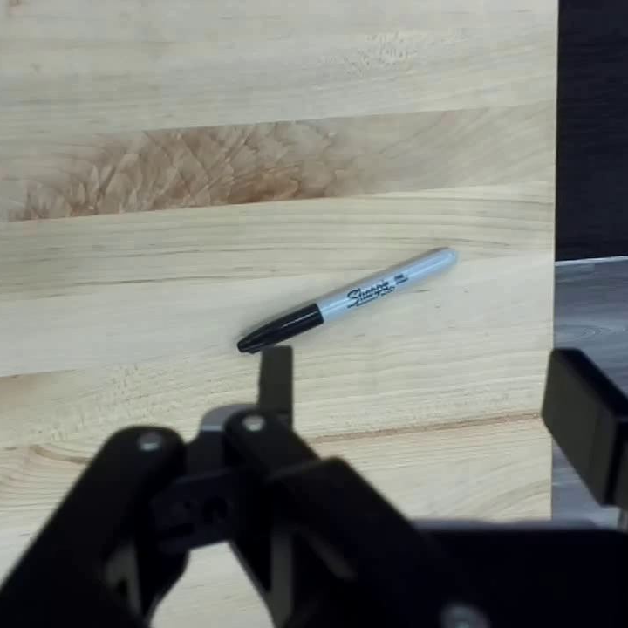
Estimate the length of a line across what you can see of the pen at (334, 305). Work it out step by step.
True span ≈ 13.7 cm
Opposite edges: (238, 348), (456, 252)
Apparent span = sqrt((456 - 238)^2 + (348 - 252)^2) = 238 px
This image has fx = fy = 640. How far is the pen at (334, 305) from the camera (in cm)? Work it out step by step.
Distance = focal length * true span / apparent span = 640 * 13.7 / 238 = 36.8 cm
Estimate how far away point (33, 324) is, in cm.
35.6
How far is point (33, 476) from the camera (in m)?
0.375
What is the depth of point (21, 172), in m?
0.338
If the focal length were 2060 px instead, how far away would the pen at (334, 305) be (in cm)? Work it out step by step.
Distance = focal length * true span / apparent span = 2060 * 13.7 / 238 = 118.6 cm
